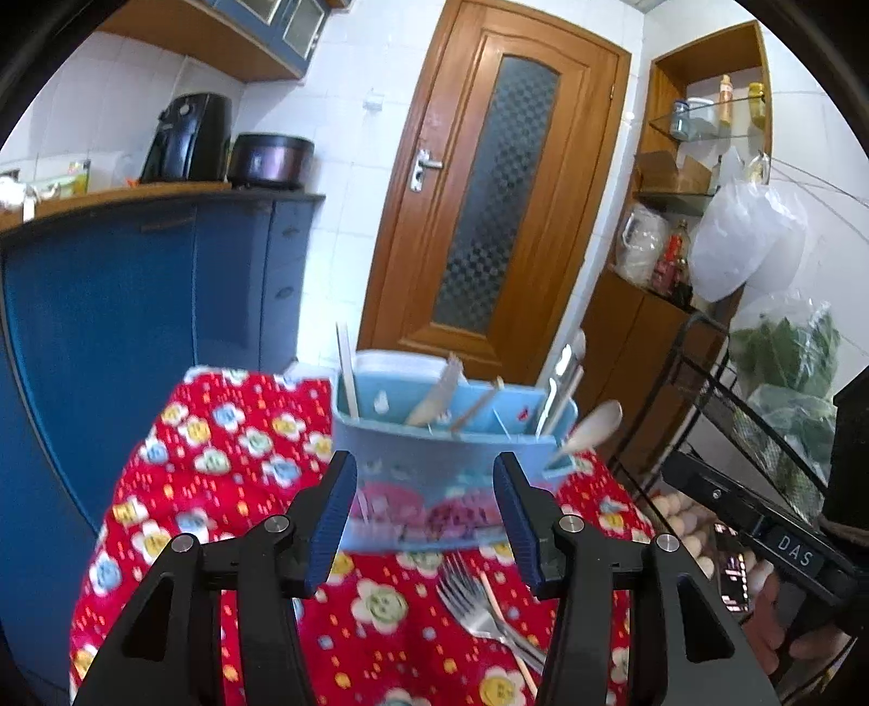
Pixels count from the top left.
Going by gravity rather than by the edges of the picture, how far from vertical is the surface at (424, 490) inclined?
2°.

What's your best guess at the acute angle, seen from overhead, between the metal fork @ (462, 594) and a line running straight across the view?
47°.

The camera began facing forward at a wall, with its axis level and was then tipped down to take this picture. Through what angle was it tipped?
23°.

